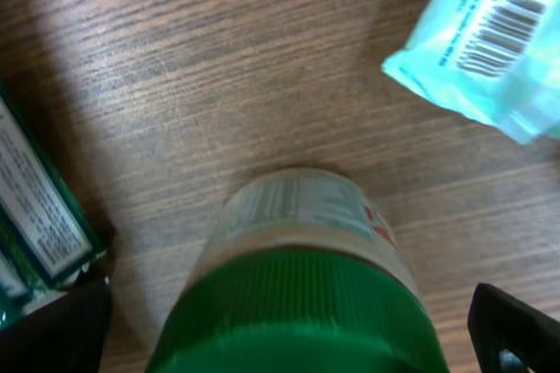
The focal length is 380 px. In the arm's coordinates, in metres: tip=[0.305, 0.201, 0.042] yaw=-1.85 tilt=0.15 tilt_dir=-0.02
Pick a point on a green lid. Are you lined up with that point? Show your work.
Green lid: at (295, 310)
Going straight down, the gripper lands at: (295, 214)
Offset right in the image ≈ 0.003 m
Offset up in the image ≈ 0.020 m, ignoring height (the point only appears below the landing spot because of the viewpoint)
Image right, in the arm's axes = (cos(yaw), sin(yaw)) = (cos(-1.85), sin(-1.85)) = (-0.276, -0.961)
Image up, in the arm's axes = (-sin(yaw), cos(yaw)) = (0.961, -0.276)
Move = offset right × image right + offset up × image up = 0.003 × (-0.276, -0.961) + 0.020 × (0.961, -0.276) = (0.018, -0.008) m
Target = tip + move = (0.305, 0.201) + (0.018, -0.008) = (0.323, 0.193) m
Length of the move = √(0.018² + (-0.008)²) = 0.01970 m
Lined up (within 0.02 m)? 0.01970 < 0.02, so yes
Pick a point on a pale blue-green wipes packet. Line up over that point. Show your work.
Pale blue-green wipes packet: at (527, 28)
Going straight down, the gripper lands at: (295, 214)
Offset right in the image ≈ 0.062 m
Offset up in the image ≈ 0.067 m
Image right, in the arm's axes = (cos(yaw), sin(yaw)) = (cos(-1.85), sin(-1.85)) = (-0.276, -0.961)
Image up, in the arm's axes = (-sin(yaw), cos(yaw)) = (0.961, -0.276)
Move = offset right × image right + offset up × image up = 0.062 × (-0.276, -0.961) + 0.067 × (0.961, -0.276) = (0.047, -0.078) m
Target = tip + move = (0.305, 0.201) + (0.047, -0.078) = (0.352, 0.123) m
Length of the move = √(0.047² + (-0.078)²) = 0.091 m
Lined up to begin with (within 0.02 m)? 0.091 ≥ 0.02, so no
